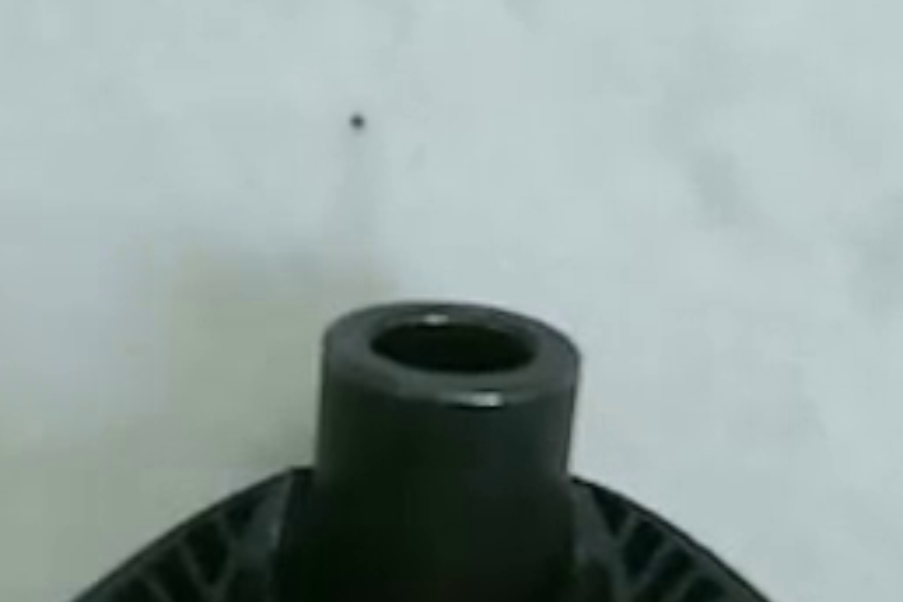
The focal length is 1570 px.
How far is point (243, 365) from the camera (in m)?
0.14
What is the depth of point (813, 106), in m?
0.13
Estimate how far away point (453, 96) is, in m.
0.13
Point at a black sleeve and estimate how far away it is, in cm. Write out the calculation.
Position in the image: (439, 565)
Opposite edges: (281, 567), (603, 567)
Apparent size = 603 - 281 = 322 px
Actual size ≈ 2.5 cm
Depth = focal length · actual size / apparent size = 1570 · 2.5 / 322 = 12.2 cm
